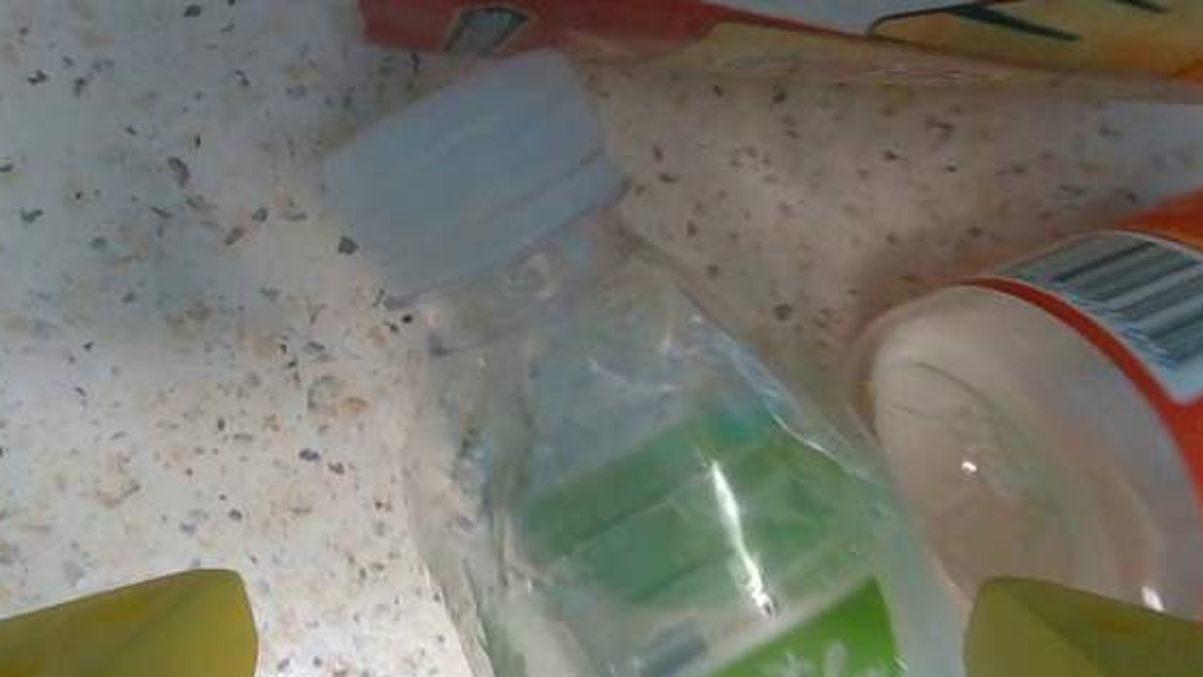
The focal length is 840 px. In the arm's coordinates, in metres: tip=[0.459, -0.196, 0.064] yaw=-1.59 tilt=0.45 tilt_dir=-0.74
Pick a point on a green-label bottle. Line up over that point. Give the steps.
Green-label bottle: at (619, 440)
Going straight down, the gripper lands at: (608, 617)
Offset right in the image: about 0.002 m
Offset up in the image: about 0.020 m
Image right, in the arm's axes = (cos(yaw), sin(yaw)) = (cos(-1.59), sin(-1.59)) = (-0.019, -1.000)
Image up, in the arm's axes = (-sin(yaw), cos(yaw)) = (1.000, -0.019)
Move = offset right * image right + offset up * image up = 0.002 * (-0.019, -1.000) + 0.020 * (1.000, -0.019) = (0.020, -0.002) m
Goal = tip + move = (0.459, -0.196) + (0.020, -0.002) = (0.479, -0.198) m
Length of the move = sqrt(0.020^2 + (-0.002)^2) = 0.02010 m
Lined up already (within 0.02 m)? 0.02010 >= 0.02, so no
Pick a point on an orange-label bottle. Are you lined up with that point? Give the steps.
Orange-label bottle: at (1115, 421)
Going straight down, the gripper lands at: (608, 617)
Offset right in the image: about 0.060 m
Offset up in the image: about 0.020 m
Image right, in the arm's axes = (cos(yaw), sin(yaw)) = (cos(-1.59), sin(-1.59)) = (-0.019, -1.000)
Image up, in the arm's axes = (-sin(yaw), cos(yaw)) = (1.000, -0.019)
Move = offset right * image right + offset up * image up = 0.060 * (-0.019, -1.000) + 0.020 * (1.000, -0.019) = (0.019, -0.060) m
Goal = tip + move = (0.459, -0.196) + (0.019, -0.060) = (0.478, -0.256) m
Length of the move = sqrt(0.019^2 + (-0.060)^2) = 0.063 m
Lined up (within 0.02 m)? 0.063 >= 0.02, so no
